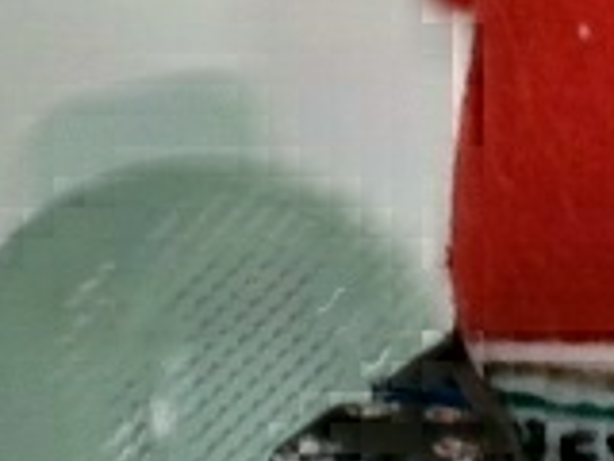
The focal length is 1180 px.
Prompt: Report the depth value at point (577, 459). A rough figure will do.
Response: 14 cm

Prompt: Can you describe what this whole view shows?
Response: A rounded, pale green object with rows of short slanted marks fills much of the left side, in front of a plain whitish background. On the right is a bright red area with a pale strip carrying a green line and dark lettering below it. A dark, patterned area shows along the bottom, and the picture is quite blurry.

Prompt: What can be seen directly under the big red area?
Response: A pale strip with dark lettering

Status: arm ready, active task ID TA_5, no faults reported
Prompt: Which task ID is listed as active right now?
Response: TA_5

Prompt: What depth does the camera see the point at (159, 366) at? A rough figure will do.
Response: 43 cm

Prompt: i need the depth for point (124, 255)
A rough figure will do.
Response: 43 cm

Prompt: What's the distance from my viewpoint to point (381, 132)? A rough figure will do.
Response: 42 cm

